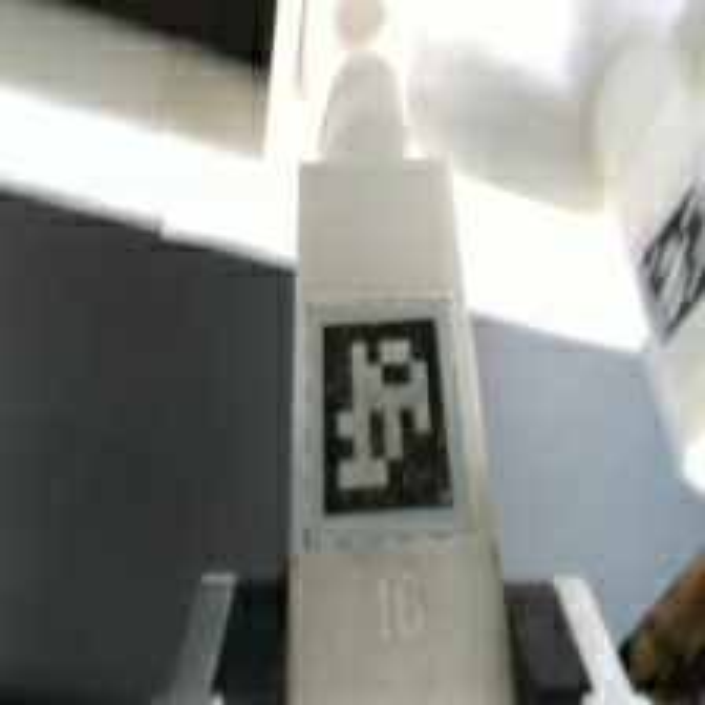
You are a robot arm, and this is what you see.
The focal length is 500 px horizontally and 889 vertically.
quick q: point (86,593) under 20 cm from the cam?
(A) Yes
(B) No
B
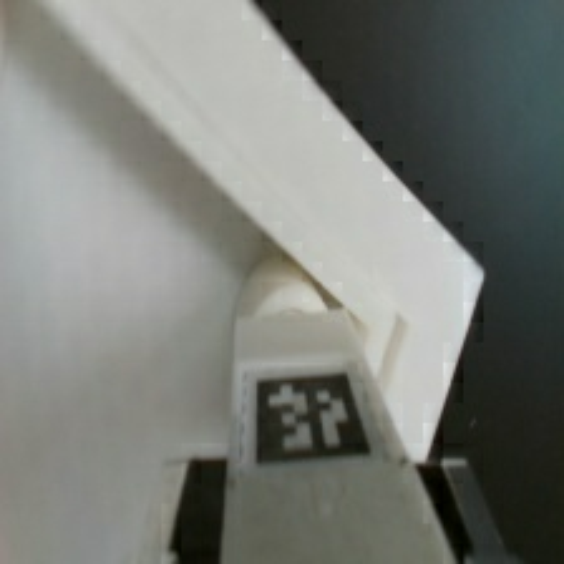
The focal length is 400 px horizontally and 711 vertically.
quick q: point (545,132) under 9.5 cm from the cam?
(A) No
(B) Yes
A
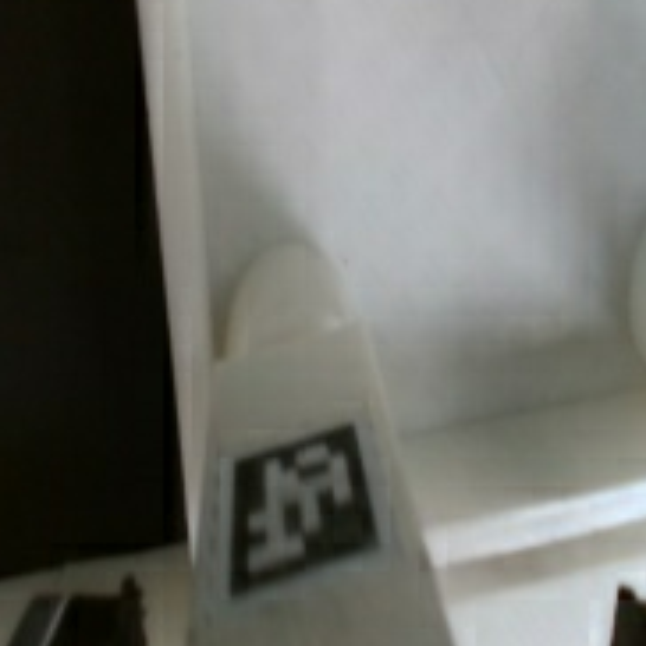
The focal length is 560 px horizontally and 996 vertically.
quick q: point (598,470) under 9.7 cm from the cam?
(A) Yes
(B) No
B
